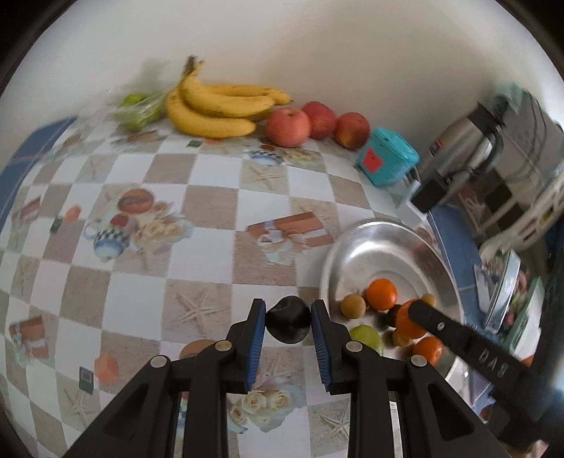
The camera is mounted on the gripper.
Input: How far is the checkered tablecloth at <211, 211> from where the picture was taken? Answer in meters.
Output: Maybe 0.24 meters.
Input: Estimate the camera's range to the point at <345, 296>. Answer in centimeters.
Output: Maybe 23 centimeters.
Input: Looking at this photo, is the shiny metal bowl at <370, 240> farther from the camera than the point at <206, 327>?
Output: yes
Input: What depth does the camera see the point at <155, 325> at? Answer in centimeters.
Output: 16 centimeters or so.
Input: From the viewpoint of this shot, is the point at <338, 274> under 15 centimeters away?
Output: no
